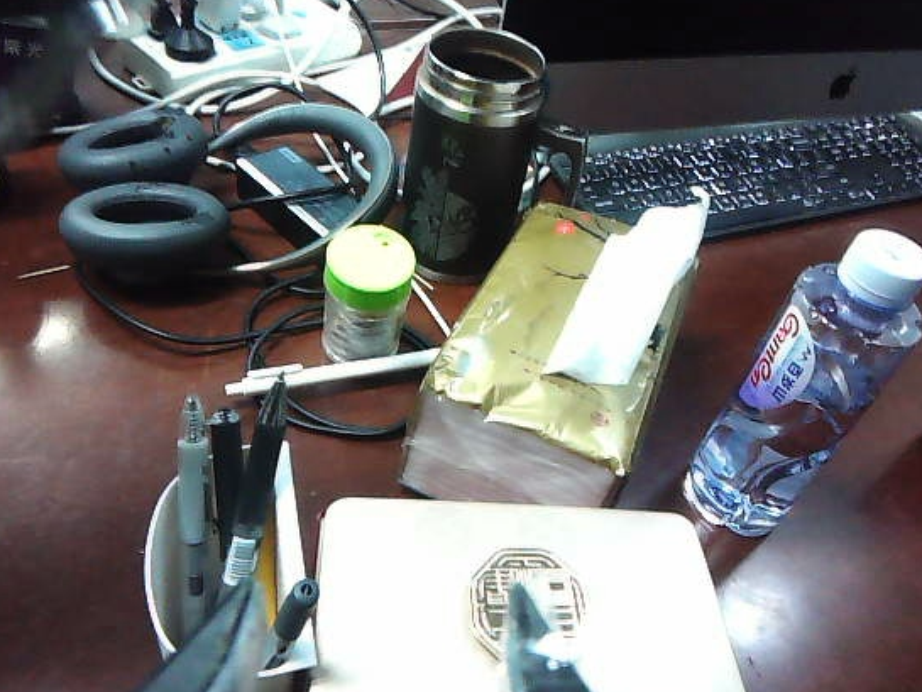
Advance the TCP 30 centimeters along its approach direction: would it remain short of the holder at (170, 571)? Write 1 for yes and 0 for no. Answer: 0
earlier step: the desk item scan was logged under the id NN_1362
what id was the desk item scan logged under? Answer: it was logged under NN_1362.
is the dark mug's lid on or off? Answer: it's off, the mug is open
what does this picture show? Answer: a cluttered dark wooden desk with a keyboard, headphones, a mug, a pack of tissues, a water bottle, a small green-lidded jar, pens in a holder and a white box, with cables and a power strip behind.
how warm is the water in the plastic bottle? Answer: i can't tell the water's temperature from a photo.
